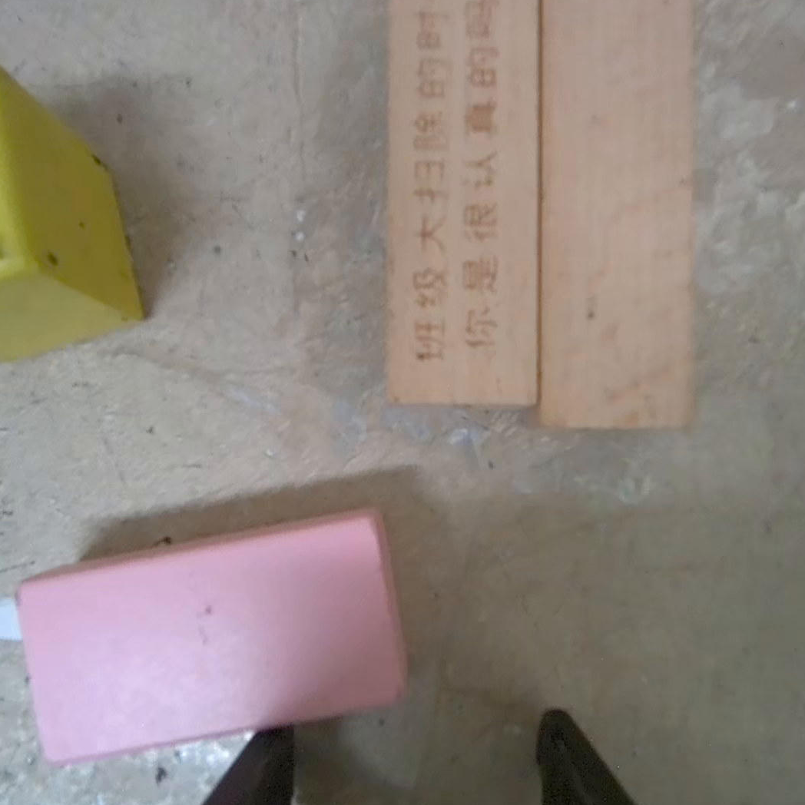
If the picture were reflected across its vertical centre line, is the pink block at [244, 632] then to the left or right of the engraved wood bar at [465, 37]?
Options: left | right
right
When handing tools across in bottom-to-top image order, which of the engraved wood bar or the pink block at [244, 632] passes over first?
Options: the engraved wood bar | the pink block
the pink block
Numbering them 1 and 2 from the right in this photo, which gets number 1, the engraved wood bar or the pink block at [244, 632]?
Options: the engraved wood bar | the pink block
the engraved wood bar
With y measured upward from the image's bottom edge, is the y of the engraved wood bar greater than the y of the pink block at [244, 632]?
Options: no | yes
yes
